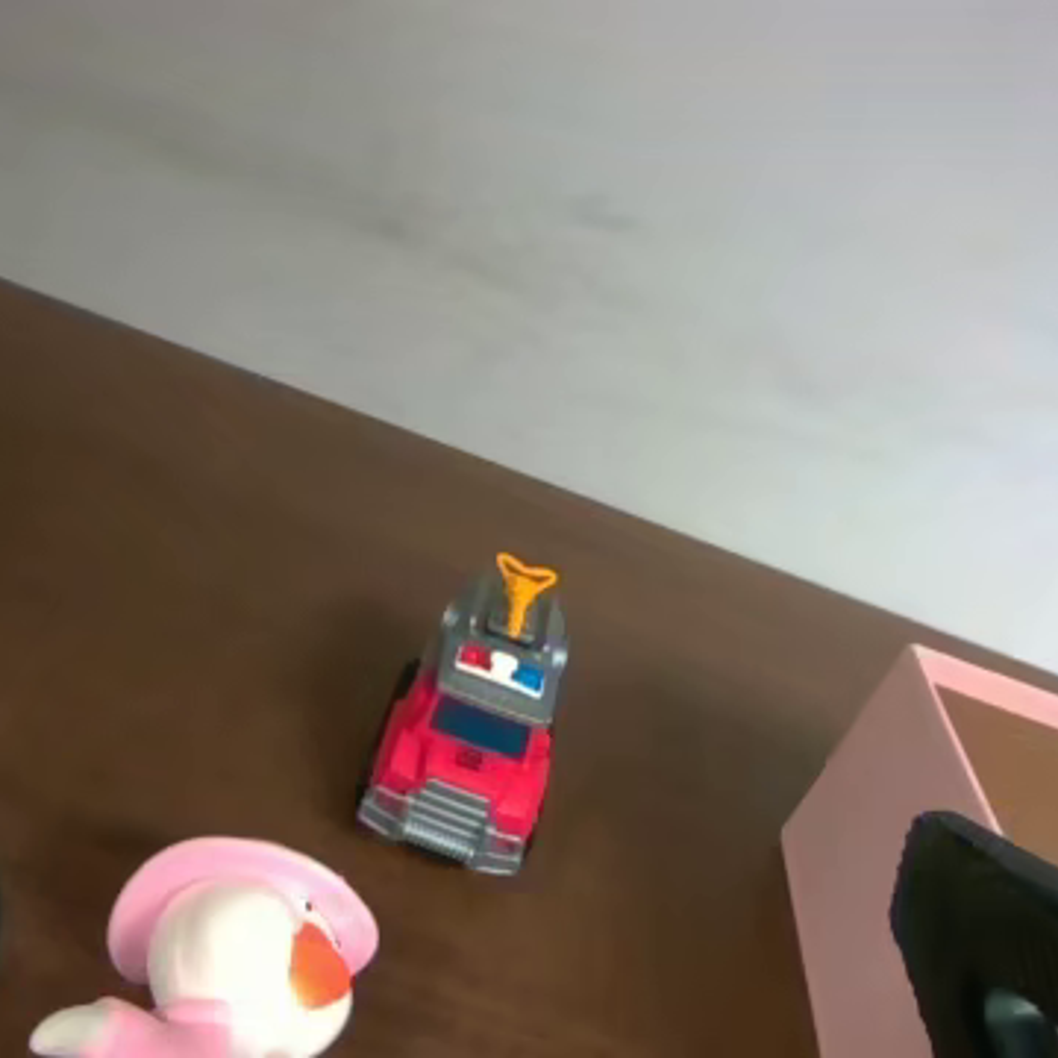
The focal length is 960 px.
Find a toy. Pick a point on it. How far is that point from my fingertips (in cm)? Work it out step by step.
Where the fingertips would meet: pixel (442, 868), depth ≈ 9.5 cm
Toy: pixel (454, 794), depth ≈ 30.8 cm
Ahead = object depth − fingertip depth = 30.8 − 9.5 = 21.3 cm
Right of the fingertips ≈ 0.2 cm
Down from the fingertips ≈ 5.1 cm
Total distance = √(ahead² + right² + down²) = √(21.3² + 0.2² + 5.1²) = 21.9 cm
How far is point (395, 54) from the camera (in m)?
0.547
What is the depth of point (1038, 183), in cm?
51.0
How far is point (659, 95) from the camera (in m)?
0.529
